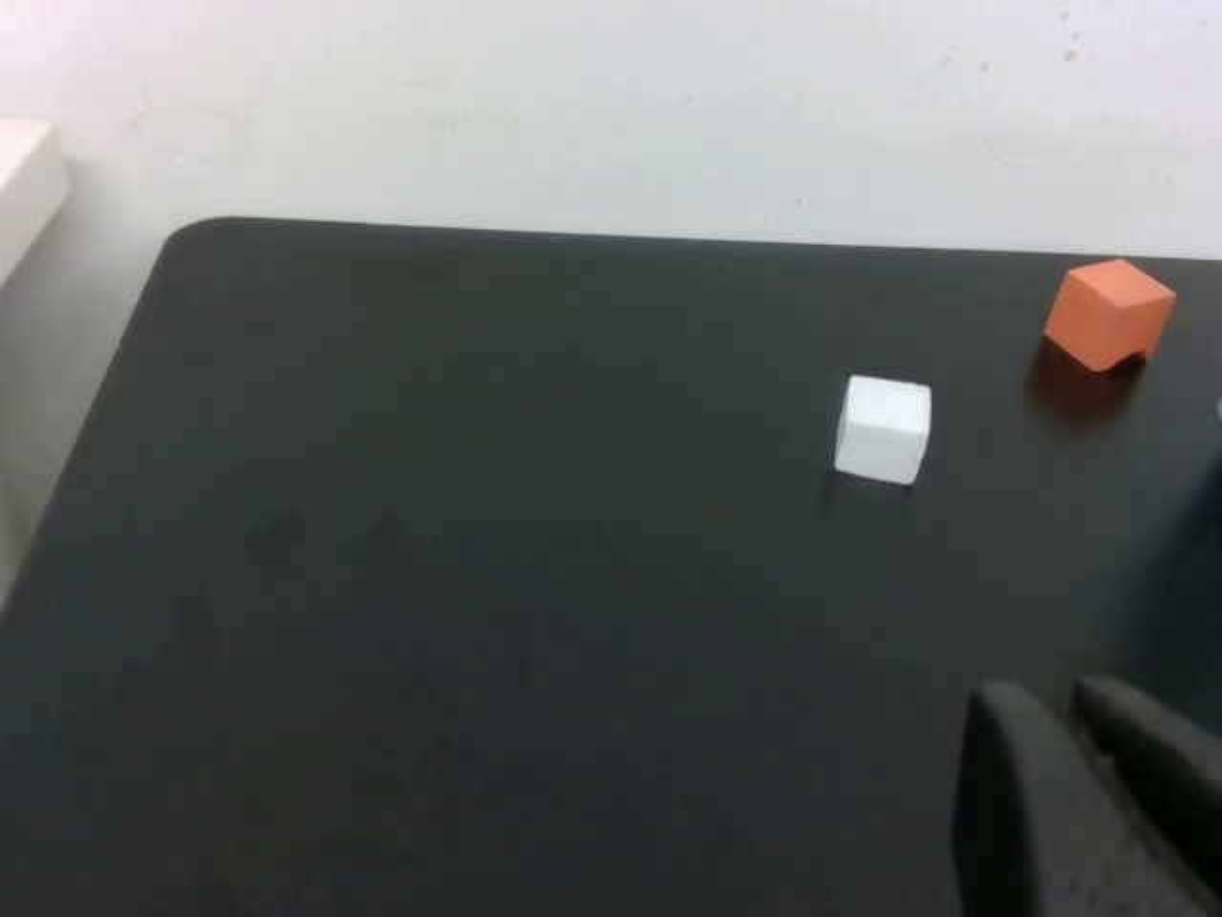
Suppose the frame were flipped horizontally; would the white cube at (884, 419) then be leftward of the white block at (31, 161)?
yes
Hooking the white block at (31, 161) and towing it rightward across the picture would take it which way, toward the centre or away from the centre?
toward the centre
